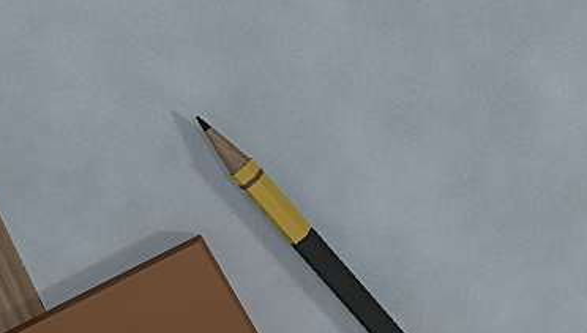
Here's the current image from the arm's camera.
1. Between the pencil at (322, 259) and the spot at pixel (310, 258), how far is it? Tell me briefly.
That's roughly 0.004m.
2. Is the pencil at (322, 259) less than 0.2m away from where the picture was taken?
No
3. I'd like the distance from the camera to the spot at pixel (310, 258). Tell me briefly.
Close to 0.250m.
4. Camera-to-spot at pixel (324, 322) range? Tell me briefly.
It's roughly 0.265m from the lens.
